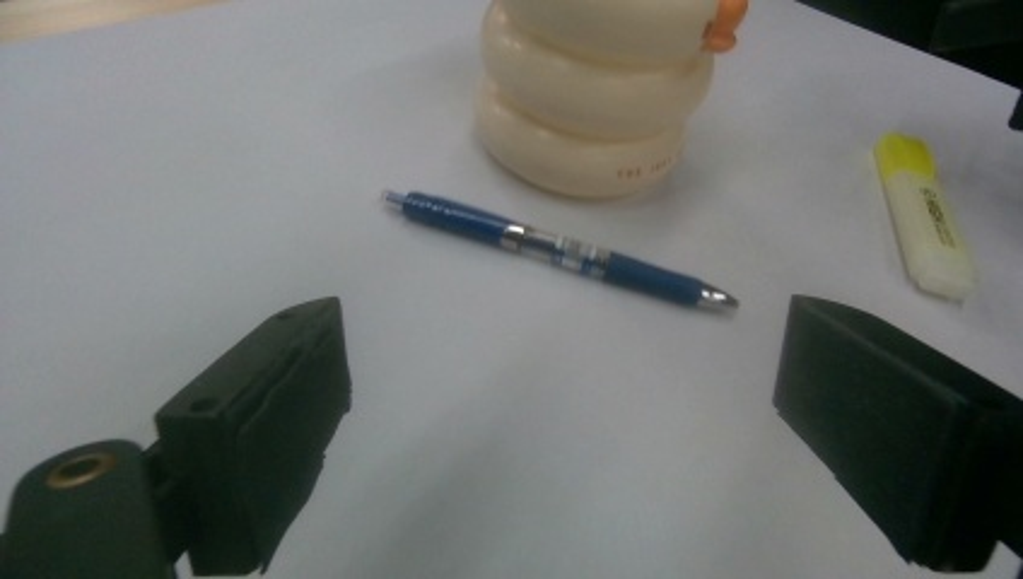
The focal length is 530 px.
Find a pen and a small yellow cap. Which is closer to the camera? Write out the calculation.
Pen: at (430, 211), depth ≈ 21.4 cm
Small yellow cap: at (901, 150), depth ≈ 29.2 cm
Depths: 21.4 < 29.2
Closer to the camera: pen
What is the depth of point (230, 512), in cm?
6.2
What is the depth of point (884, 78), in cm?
38.2
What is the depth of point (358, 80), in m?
0.282
